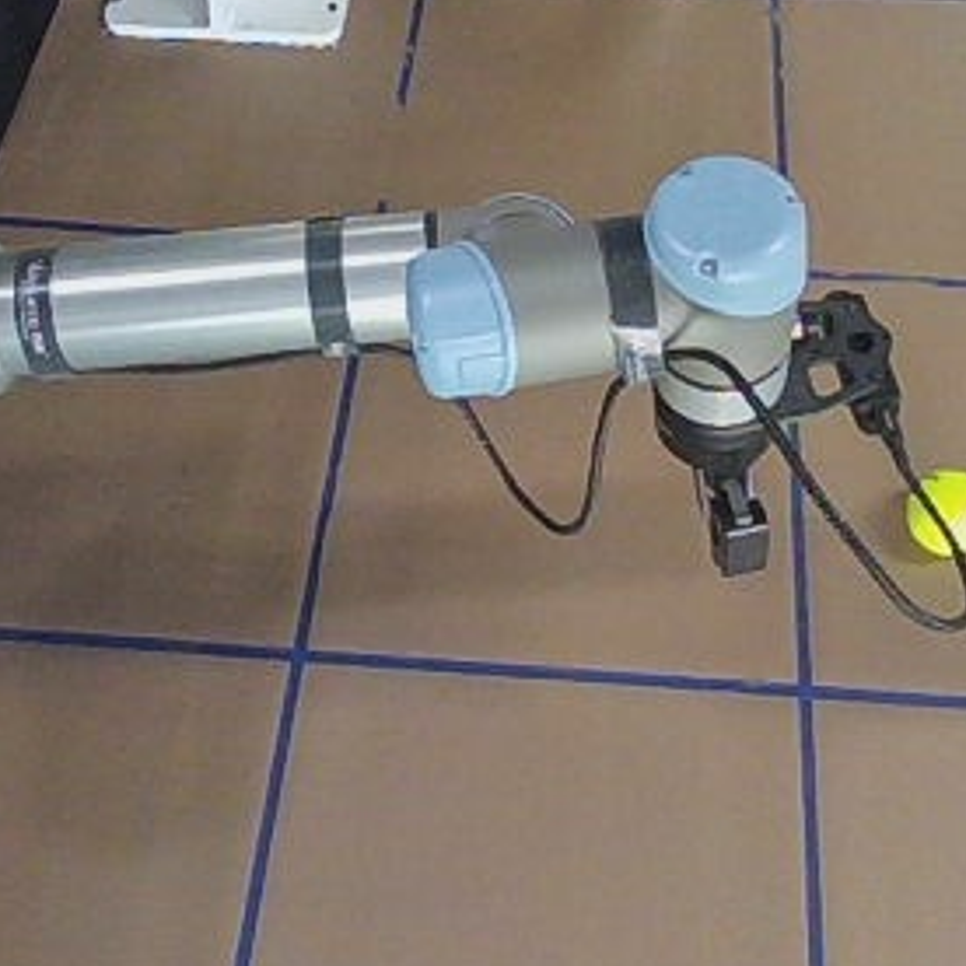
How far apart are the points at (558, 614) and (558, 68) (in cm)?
61.5
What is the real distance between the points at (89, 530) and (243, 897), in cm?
33.0
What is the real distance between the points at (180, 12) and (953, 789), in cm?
108.1
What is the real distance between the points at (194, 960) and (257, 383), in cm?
46.6
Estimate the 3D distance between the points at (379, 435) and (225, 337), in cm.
41.5
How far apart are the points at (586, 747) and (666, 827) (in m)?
0.082
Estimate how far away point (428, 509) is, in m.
1.091
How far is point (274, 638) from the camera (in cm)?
103.0
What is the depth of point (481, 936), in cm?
90.9
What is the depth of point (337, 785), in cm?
96.5
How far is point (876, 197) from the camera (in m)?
1.291
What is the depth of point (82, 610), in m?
1.040
